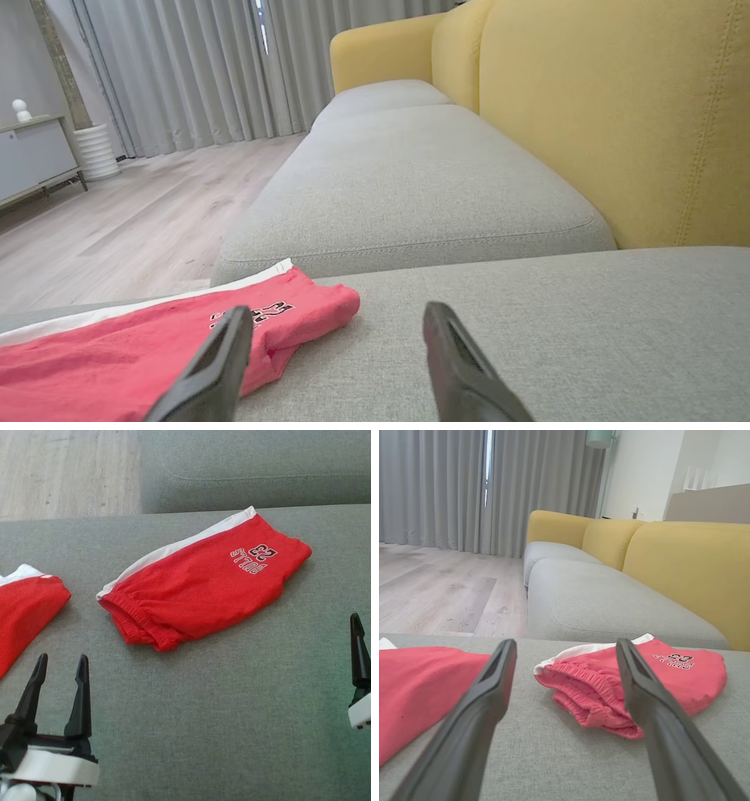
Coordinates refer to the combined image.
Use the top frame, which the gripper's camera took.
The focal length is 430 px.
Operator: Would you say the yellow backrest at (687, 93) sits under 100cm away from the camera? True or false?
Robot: true
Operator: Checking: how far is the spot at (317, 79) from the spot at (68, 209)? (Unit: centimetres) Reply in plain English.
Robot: The spot at (317, 79) and the spot at (68, 209) sit about 201.8cm from each other.
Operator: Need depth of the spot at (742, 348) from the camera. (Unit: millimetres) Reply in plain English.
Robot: Seen from the camera, the spot at (742, 348) lies at a depth of 262mm.
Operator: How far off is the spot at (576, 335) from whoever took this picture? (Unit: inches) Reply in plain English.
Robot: Looking through the camera, the spot at (576, 335) is about 11.1in away.
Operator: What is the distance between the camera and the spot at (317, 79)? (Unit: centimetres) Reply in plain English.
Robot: Seen from the camera, the spot at (317, 79) lies at a depth of 350.4cm.
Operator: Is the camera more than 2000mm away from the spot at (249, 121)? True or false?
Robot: true
